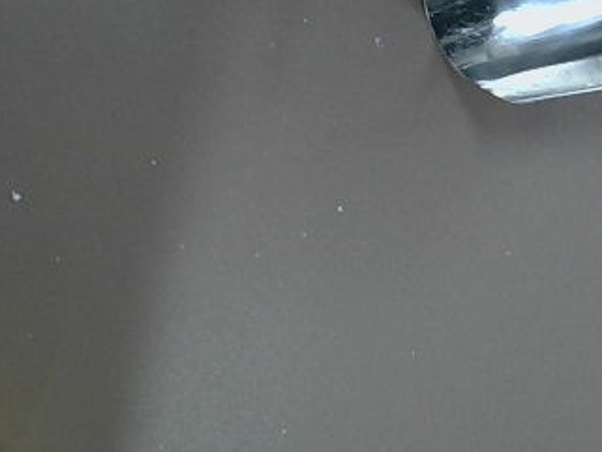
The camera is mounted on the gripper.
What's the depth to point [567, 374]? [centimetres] Roughly 33.1 centimetres from the viewpoint.
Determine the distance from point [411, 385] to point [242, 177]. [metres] About 0.100 metres, straight-line.
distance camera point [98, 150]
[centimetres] 31.5 centimetres, roughly.
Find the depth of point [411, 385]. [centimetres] Depth: 33.1 centimetres.
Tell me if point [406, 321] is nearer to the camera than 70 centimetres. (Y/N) Y.
